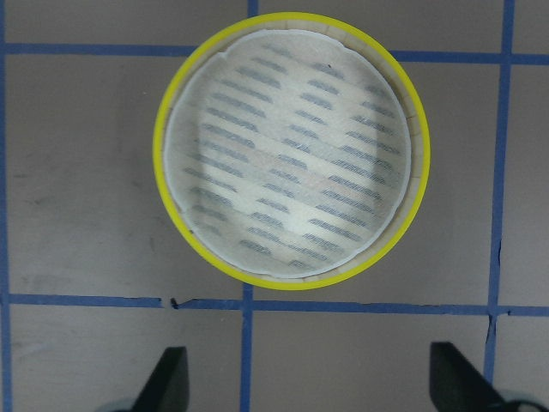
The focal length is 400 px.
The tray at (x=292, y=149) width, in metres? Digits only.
0.227
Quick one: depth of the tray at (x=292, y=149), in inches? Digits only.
13.8
